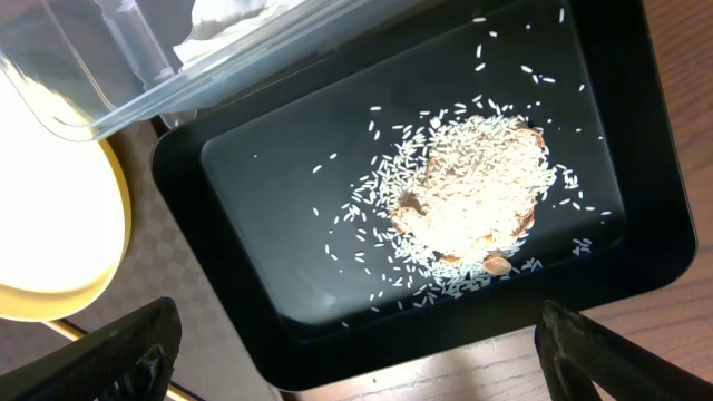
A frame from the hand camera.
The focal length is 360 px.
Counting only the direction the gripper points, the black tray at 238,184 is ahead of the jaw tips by 6.3 inches.
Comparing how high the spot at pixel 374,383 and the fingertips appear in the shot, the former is lower.
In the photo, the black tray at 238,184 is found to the left of the gripper.
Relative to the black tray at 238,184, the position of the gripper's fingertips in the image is lower.
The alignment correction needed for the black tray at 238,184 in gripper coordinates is 3.2 inches to the left and 0.9 inches down.
